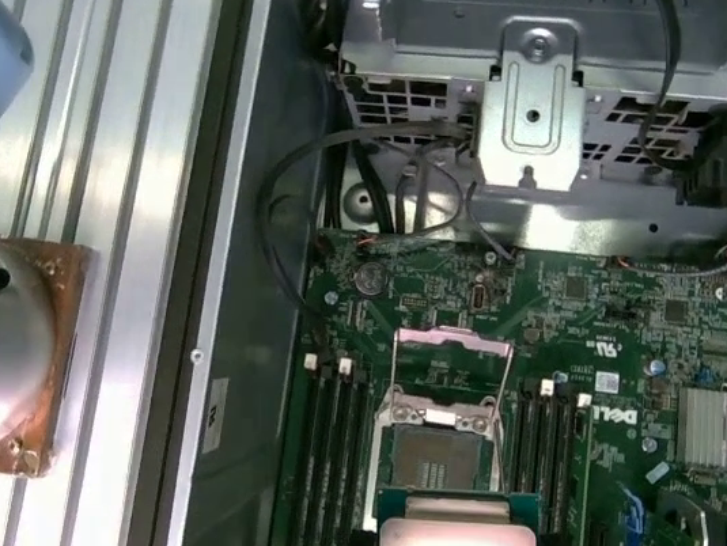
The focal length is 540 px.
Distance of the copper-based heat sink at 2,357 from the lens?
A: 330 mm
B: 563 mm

A

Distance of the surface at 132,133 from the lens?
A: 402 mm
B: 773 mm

A

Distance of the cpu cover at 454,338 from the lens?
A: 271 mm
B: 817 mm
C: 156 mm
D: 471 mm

A

